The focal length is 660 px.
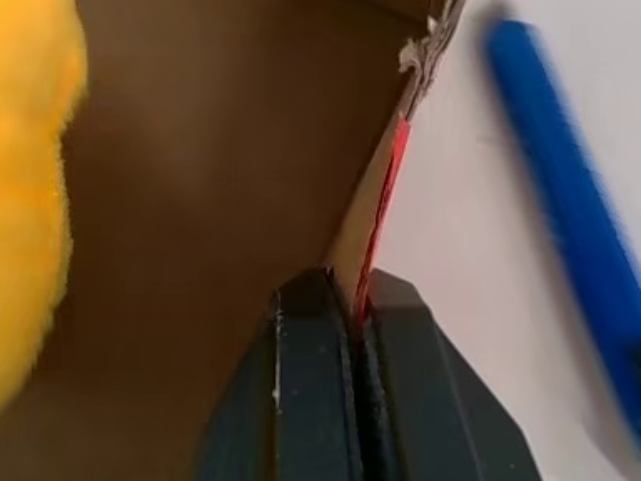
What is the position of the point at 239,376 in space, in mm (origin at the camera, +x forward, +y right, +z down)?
(69, -9, 14)

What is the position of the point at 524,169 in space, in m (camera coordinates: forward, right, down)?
(0.161, 0.049, -0.017)

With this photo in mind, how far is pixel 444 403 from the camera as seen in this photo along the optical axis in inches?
2.54

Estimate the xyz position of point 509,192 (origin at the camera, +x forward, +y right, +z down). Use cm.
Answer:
(15.9, 4.5, -1.1)

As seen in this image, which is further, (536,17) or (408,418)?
(536,17)

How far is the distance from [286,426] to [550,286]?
0.109 m

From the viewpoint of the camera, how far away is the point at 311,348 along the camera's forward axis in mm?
70

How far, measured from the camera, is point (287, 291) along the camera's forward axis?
3.22 inches

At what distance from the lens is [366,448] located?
6.6 cm

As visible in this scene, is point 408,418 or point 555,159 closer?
point 408,418

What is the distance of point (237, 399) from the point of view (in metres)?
0.066

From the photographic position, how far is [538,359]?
15.0 centimetres

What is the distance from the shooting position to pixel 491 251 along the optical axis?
0.514ft

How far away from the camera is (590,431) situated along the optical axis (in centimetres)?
14.6

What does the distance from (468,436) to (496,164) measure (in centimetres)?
10.9

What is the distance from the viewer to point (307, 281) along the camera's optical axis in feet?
0.280

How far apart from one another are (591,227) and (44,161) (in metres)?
0.119

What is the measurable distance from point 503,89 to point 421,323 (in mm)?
108

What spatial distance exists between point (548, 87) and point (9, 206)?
125 millimetres

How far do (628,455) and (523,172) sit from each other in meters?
0.068
